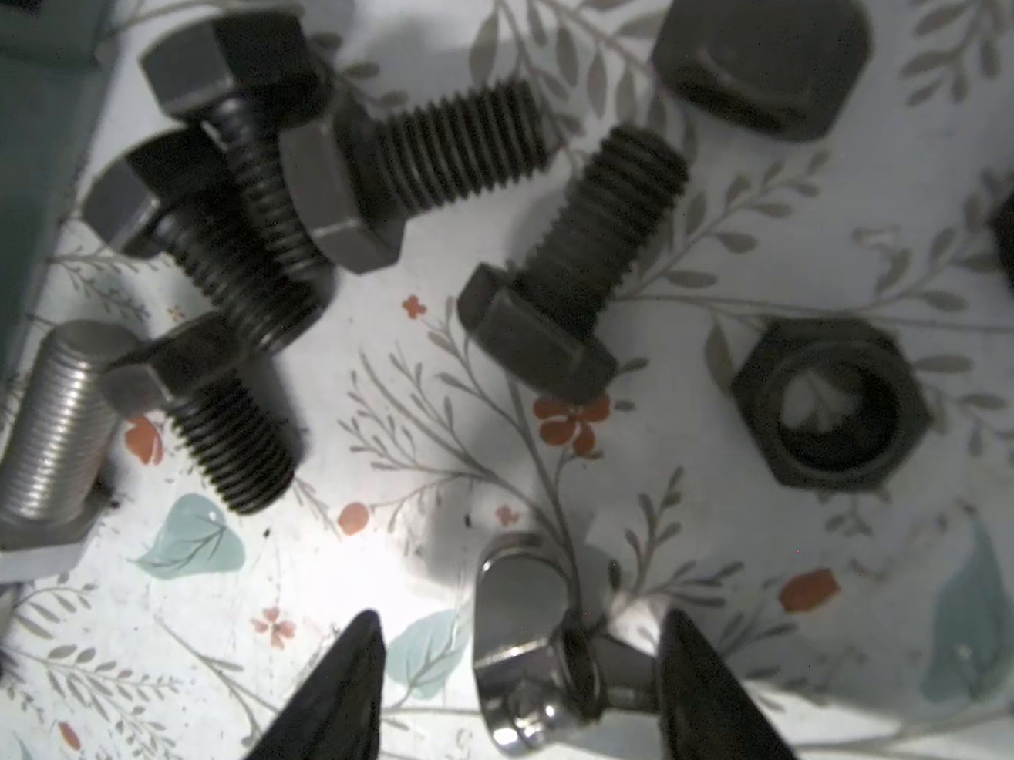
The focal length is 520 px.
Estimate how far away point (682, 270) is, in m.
0.08
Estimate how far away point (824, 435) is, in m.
0.08
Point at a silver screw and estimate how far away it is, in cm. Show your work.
Location: (67, 418)
Opposite edges: (33, 521), (98, 322)
Size in the image = √((98 - 33)² + (521 - 322)²) = 209 px
Actual size ≈ 4.2 cm
Depth = focal length × actual size / size in the image = 520 × 4.2 / 209 = 10.4 cm
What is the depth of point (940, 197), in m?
0.07
